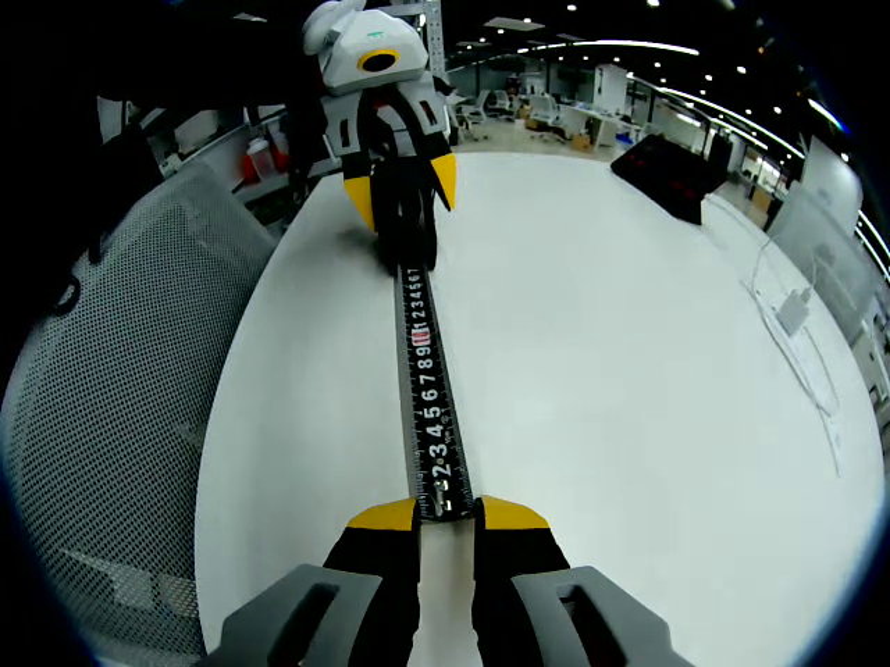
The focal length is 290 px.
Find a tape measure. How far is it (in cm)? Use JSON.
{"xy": [442, 492], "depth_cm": 11.6}
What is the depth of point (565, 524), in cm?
11.5
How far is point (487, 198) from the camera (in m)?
0.322
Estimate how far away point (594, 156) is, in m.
2.580
